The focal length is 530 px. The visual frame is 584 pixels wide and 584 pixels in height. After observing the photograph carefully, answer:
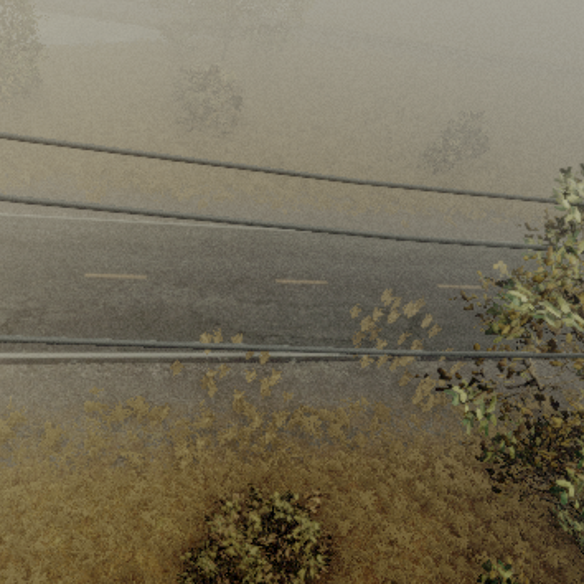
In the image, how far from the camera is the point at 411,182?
102ft

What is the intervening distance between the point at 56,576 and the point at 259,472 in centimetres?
565

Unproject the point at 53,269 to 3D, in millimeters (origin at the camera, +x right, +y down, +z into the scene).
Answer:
(-8771, -830, 18446)

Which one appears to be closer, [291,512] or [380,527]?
[291,512]

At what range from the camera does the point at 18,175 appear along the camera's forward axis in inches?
868

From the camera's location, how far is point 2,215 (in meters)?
20.0

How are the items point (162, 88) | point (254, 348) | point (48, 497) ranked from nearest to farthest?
point (254, 348), point (48, 497), point (162, 88)

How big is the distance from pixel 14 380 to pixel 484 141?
101 ft

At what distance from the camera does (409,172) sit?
104 feet

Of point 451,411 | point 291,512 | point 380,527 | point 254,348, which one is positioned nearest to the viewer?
point 254,348

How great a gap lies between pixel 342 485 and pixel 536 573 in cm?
574

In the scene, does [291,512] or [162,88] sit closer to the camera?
[291,512]

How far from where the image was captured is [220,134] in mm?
29331

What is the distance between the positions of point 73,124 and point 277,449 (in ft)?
66.4

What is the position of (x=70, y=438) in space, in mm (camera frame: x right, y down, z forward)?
(-6312, 4114, 14480)

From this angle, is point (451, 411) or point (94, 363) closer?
point (94, 363)

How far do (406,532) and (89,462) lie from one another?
9047 millimetres

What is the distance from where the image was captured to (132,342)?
14.1 ft
